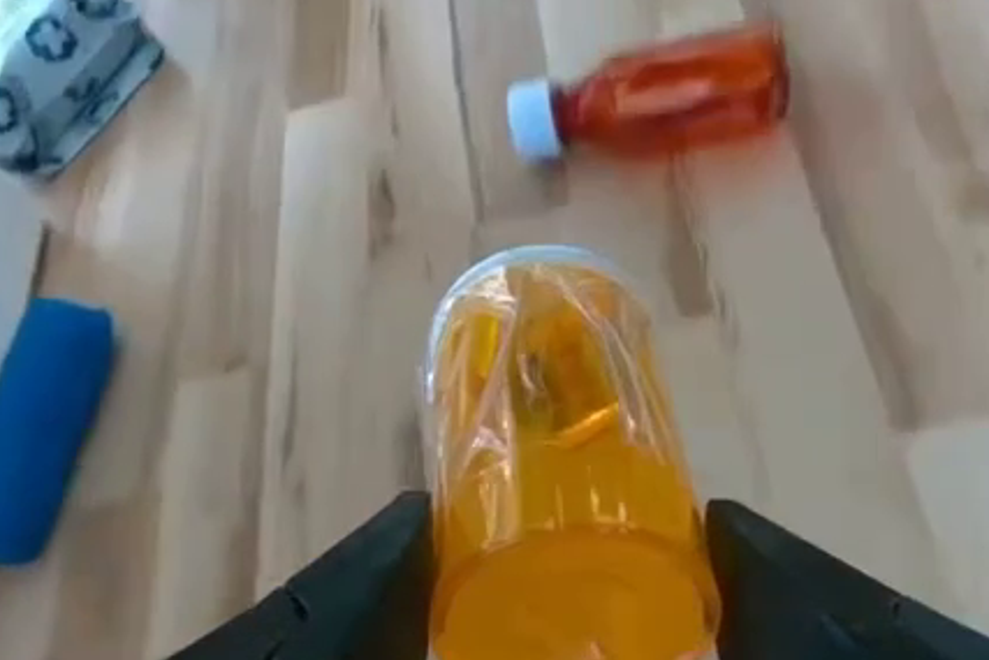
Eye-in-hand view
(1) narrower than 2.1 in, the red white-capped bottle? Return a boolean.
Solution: true
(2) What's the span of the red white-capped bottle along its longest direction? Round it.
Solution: 4 in
